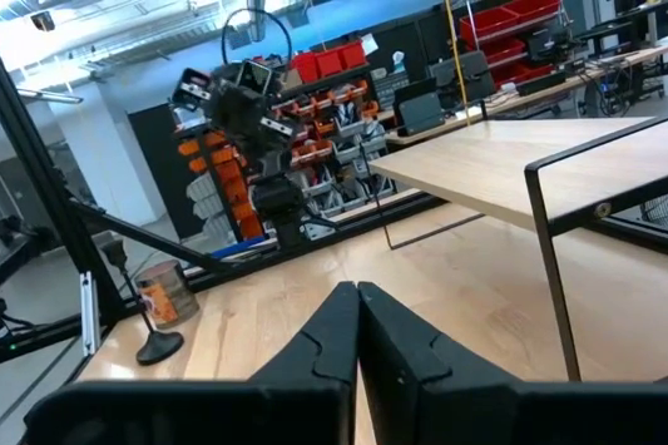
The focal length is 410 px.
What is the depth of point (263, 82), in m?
0.598
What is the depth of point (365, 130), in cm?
242.2
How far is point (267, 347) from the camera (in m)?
0.494
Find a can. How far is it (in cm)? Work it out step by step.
Pixel: (171, 302)
Opposite edges: (153, 265), (180, 322)
Span in the image = √((180 - 153)² + (322 - 265)²) = 63 px
Physical span ≈ 10.1 cm
Distance from the camera = focal length × physical span / span in the image = 410 × 10.1 / 63 = 65.7 cm
